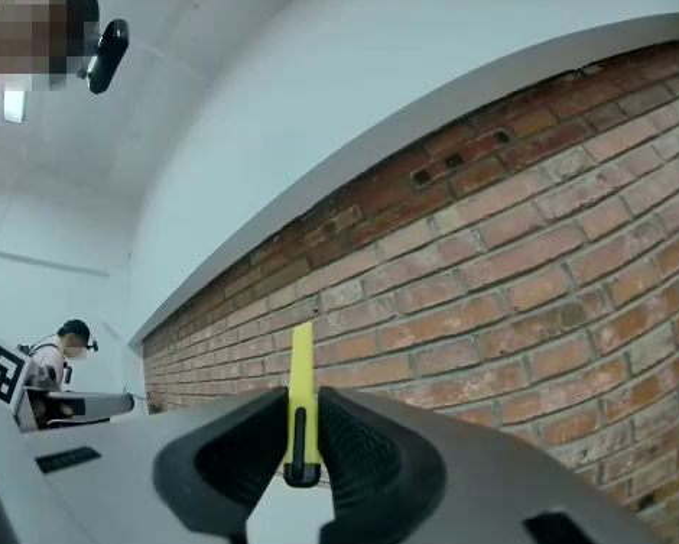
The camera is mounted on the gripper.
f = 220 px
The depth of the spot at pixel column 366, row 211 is 496 millimetres.
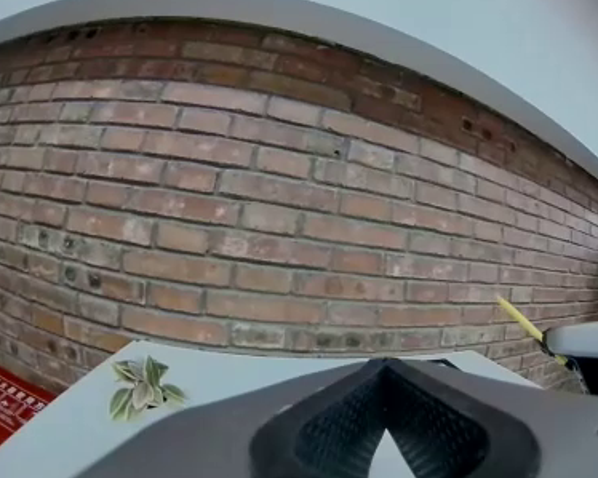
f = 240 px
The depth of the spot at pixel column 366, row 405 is 84 millimetres.
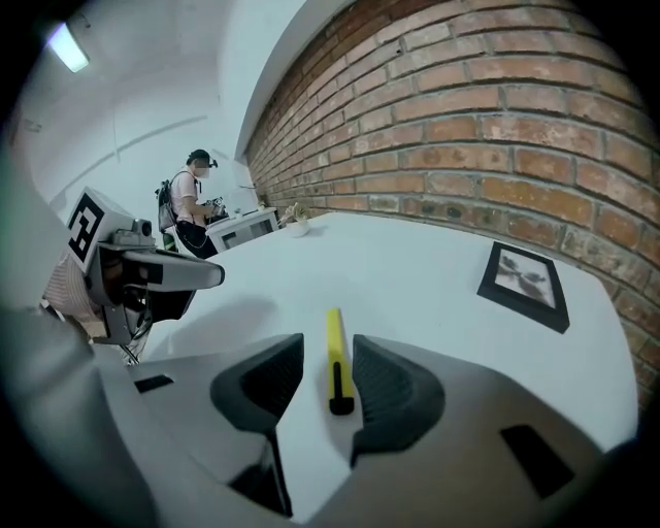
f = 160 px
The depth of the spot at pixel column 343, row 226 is 429 millimetres.
